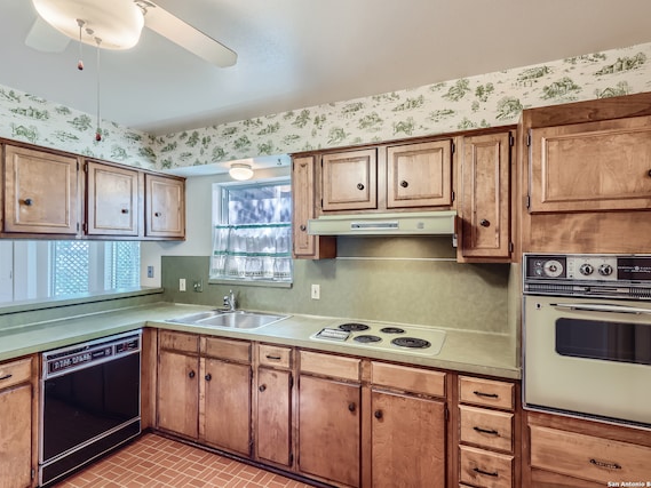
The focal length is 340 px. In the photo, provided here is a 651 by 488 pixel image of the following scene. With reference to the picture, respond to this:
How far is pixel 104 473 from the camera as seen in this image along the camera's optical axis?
2.26 metres

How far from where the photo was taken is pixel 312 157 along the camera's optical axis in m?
2.44

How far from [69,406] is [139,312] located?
3.01 ft

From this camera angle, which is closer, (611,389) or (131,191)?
(611,389)

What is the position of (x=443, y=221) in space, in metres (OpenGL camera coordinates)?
(0.65, 0.12, -1.81)

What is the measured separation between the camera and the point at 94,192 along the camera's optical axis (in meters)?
2.65

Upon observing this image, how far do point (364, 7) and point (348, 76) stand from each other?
624 millimetres

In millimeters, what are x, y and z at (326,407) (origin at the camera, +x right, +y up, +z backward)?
(11, -990, -2033)

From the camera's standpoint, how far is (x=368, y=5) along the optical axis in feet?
4.86

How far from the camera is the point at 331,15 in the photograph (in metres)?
1.56

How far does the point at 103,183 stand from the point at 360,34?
225 cm

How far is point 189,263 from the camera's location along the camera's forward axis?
3.34 meters

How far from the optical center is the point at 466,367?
168 cm

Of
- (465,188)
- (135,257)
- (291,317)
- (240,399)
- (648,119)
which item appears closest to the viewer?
(648,119)

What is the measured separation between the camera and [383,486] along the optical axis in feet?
6.16

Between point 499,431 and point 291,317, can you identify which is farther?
point 291,317

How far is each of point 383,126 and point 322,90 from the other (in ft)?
1.63

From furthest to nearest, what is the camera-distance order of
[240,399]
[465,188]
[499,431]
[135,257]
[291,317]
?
[135,257], [291,317], [240,399], [465,188], [499,431]

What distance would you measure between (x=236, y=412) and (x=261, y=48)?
7.49 feet

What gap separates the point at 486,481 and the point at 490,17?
2246 millimetres

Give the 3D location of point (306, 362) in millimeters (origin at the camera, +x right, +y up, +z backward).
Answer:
(-117, -743, -2103)

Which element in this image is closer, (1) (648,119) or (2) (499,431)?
(1) (648,119)

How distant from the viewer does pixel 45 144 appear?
2551mm
